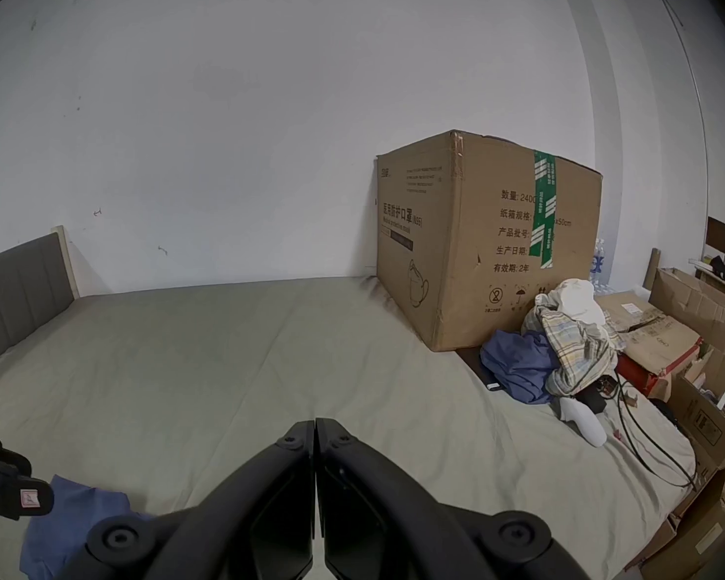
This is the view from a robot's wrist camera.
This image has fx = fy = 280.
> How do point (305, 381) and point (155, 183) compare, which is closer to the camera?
point (305, 381)
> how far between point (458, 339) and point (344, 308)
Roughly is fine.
36 cm
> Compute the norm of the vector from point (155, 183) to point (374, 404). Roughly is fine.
115 cm
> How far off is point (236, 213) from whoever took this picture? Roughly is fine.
101 cm
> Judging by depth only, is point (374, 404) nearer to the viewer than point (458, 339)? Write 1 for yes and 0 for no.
1
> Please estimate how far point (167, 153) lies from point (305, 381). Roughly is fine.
104 cm
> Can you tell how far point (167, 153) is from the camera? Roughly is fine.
85 cm
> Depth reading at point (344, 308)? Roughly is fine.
87 cm
